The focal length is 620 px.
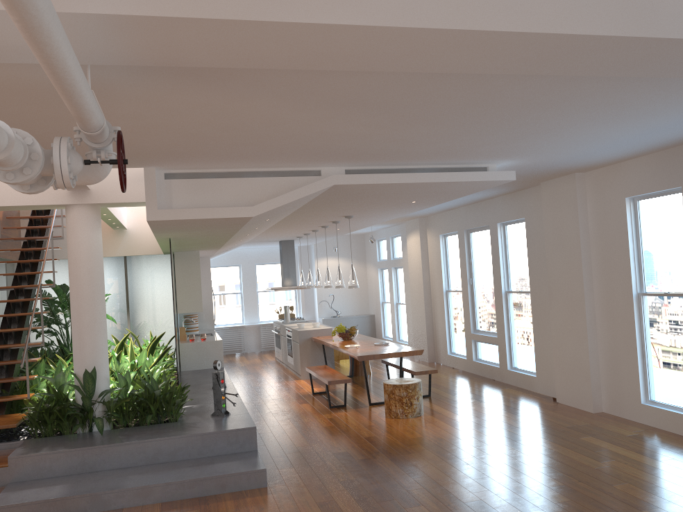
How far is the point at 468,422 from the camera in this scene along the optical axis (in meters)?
6.84

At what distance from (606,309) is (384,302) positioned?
782 cm

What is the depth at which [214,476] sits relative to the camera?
5001 mm

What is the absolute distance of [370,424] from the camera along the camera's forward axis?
7.03 m

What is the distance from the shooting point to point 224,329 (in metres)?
14.9

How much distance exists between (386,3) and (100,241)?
4.67 m

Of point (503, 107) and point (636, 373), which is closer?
point (503, 107)

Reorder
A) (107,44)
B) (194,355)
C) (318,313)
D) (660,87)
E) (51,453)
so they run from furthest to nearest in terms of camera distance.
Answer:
(318,313) → (194,355) → (51,453) → (660,87) → (107,44)

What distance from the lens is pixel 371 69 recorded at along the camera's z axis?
9.05 feet

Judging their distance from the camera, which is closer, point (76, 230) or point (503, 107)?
point (503, 107)

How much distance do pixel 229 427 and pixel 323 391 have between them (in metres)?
3.49

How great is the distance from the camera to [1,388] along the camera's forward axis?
6.45 m

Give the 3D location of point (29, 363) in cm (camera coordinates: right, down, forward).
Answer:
(-406, 140, 798)

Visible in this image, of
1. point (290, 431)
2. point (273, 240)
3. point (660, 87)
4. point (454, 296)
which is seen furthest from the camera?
point (273, 240)

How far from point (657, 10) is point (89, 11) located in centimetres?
225

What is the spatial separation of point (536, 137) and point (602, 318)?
9.51ft

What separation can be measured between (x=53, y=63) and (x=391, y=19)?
3.90ft

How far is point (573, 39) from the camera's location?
2553 mm

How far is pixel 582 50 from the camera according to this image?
2.70m

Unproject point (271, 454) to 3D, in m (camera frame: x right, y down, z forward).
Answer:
(-0.69, 1.96, 6.04)

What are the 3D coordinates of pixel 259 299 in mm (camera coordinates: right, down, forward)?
(-2025, 1077, 15259)

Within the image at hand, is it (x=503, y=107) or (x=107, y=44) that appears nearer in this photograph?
(x=107, y=44)

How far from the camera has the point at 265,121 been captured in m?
3.84
